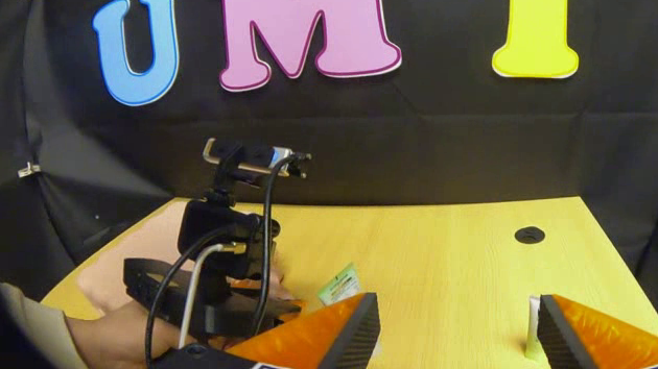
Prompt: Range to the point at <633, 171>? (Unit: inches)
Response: 19.1 in

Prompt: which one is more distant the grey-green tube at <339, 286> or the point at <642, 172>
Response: the point at <642, 172>

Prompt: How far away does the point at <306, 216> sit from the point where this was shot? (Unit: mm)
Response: 766 mm

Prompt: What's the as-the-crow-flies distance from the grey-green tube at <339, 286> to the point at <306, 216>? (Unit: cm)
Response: 45.1 cm

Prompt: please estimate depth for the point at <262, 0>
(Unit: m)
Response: 0.517 m

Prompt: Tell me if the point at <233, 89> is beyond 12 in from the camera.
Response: yes

